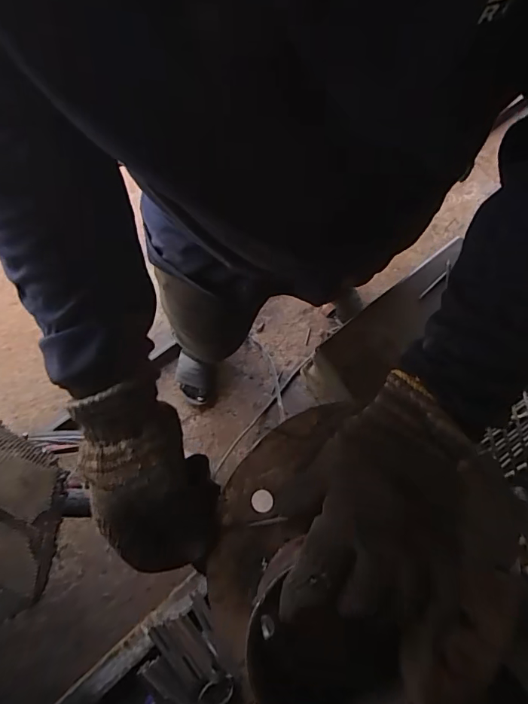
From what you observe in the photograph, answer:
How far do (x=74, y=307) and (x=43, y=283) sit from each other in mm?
28

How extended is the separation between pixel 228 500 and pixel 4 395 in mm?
1138

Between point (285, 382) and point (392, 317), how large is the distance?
568 millimetres

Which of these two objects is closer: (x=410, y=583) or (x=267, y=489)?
(x=410, y=583)

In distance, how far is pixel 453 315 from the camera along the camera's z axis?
0.936 feet

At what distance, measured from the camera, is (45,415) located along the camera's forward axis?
4.104 feet

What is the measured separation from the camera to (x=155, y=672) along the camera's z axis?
2.432ft

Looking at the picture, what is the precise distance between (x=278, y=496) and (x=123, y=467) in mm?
125

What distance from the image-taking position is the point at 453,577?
272 mm

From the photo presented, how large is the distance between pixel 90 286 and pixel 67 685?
3.803 feet

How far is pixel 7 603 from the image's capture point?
683 millimetres

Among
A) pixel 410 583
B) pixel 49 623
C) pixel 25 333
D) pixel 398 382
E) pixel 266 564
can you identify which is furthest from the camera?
pixel 25 333

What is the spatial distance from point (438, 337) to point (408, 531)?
0.400 feet

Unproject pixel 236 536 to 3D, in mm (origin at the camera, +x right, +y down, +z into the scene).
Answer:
(-21, 146, 371)

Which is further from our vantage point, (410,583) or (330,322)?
(330,322)

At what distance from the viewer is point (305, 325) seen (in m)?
1.274

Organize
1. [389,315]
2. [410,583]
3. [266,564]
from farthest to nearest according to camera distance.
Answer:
1. [389,315]
2. [266,564]
3. [410,583]

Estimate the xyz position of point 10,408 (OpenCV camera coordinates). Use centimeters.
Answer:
(-68.2, 14.9, 127.7)

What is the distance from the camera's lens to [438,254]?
0.743 m

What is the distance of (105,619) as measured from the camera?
114.9 centimetres

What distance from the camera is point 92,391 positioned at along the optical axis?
32.8cm

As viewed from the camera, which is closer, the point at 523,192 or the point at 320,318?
the point at 523,192

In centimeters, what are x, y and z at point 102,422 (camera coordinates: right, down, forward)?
(-11.4, 4.9, 33.2)
